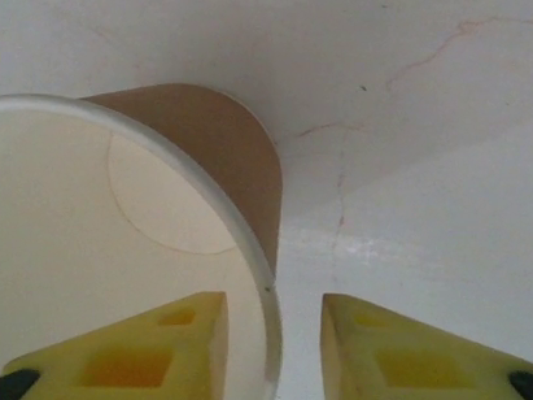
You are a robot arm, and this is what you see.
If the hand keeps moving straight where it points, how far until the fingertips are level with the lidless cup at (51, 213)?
about 5.2 centimeters
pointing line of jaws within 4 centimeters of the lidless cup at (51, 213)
no
